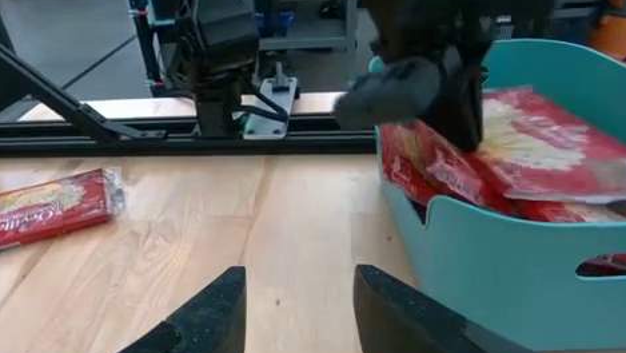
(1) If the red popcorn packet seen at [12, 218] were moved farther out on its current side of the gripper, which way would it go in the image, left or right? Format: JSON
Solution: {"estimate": "left"}
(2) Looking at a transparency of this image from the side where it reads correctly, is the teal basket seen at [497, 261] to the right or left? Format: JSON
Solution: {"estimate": "right"}
